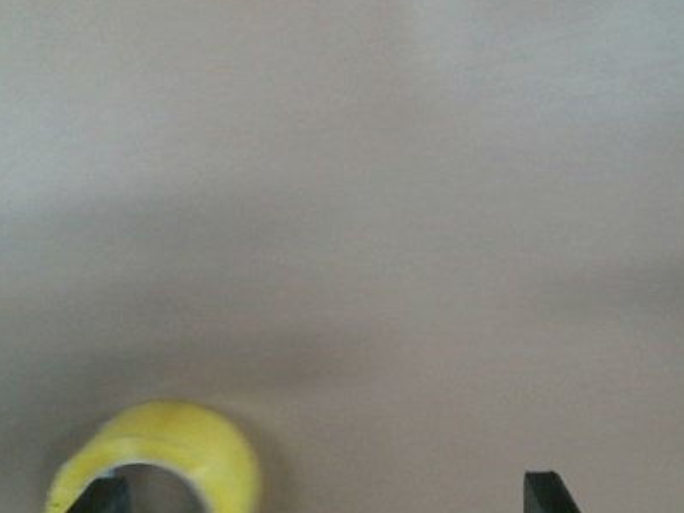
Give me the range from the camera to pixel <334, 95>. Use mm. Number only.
374
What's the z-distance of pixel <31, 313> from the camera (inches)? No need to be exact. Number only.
16
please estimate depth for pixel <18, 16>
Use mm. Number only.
379
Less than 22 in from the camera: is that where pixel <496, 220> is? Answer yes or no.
yes
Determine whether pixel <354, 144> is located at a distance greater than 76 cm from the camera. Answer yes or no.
no
